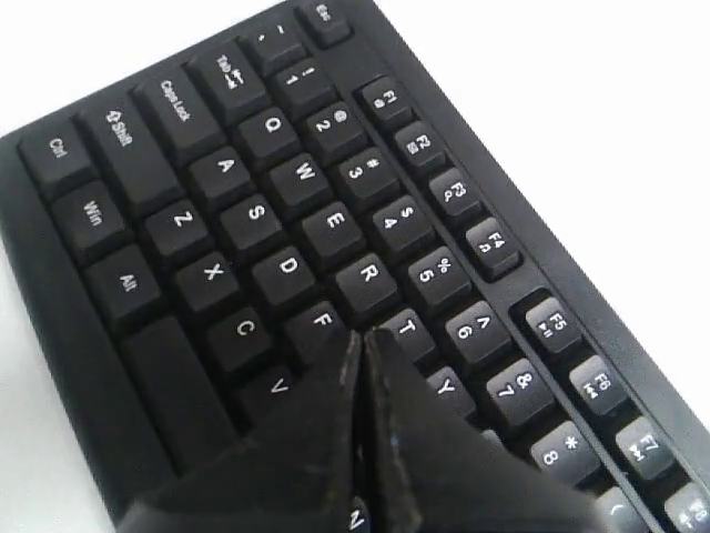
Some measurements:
camera to point <642, 328> distance pls
(in inches) Answer in JSON.
Answer: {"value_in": 7}
Which is further into the scene, point <535, 258> or point <666, 134>? Answer in JSON.
Answer: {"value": "point <666, 134>"}
Determine whether point <313, 132> is located at a distance greater than 3 inches from the camera. Answer in JSON.
Answer: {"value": true}
